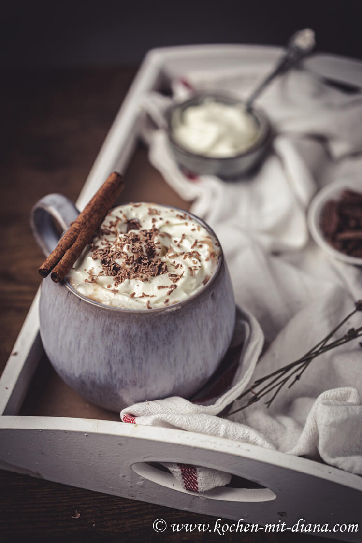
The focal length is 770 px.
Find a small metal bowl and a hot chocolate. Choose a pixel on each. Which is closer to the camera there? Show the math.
Small metal bowl: at (212, 162), depth ≈ 55.1 cm
Hot chocolate: at (145, 258), depth ≈ 39.1 cm
Depths: 39.1 < 55.1
Closer to the camera: hot chocolate
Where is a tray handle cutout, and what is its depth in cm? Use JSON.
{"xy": [209, 494], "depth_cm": 39.9}
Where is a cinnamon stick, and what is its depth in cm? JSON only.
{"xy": [81, 230], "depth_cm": 40.1}
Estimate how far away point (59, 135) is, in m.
0.630
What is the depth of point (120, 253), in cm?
39.3
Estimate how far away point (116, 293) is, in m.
0.376
